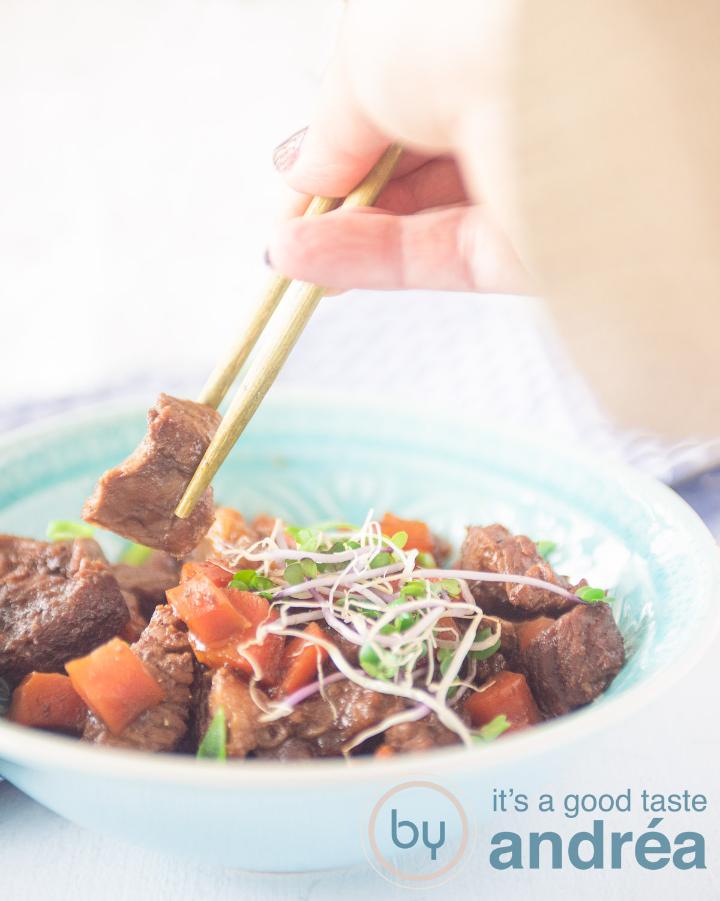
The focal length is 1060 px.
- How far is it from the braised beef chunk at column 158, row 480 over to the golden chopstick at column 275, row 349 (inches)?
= 2.1
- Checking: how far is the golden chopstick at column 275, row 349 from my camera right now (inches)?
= 12.2
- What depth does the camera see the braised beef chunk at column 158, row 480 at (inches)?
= 12.5
